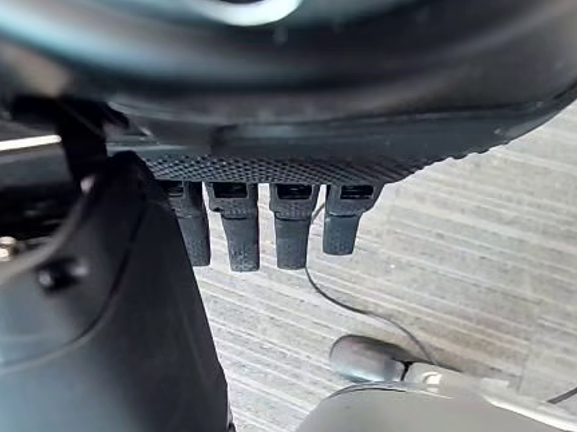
The z-distance from the camera to the point at x=264, y=388 is 24 in.
The z-distance from the camera to the point at x=307, y=24 is 2 in.
The z-distance from the camera to the point at x=304, y=353 is 24 in.
The z-distance from the camera to the point at x=368, y=232 is 24 in.
The z-distance from the camera to the point at x=461, y=213 is 24 in.
